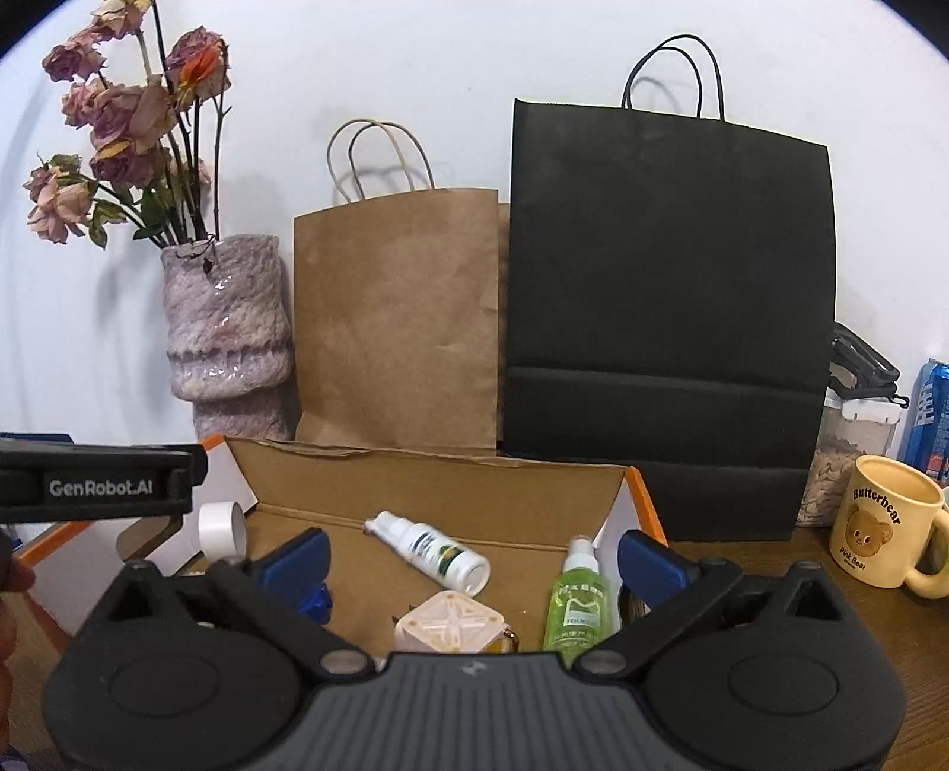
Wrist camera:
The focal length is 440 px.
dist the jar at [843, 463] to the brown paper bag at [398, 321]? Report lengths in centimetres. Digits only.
40.9
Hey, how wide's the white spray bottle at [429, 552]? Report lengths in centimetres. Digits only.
2.9
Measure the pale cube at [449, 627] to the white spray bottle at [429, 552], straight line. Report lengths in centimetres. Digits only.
7.6
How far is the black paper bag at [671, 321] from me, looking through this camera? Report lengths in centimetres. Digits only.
27.9
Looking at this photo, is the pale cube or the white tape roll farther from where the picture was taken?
white tape roll
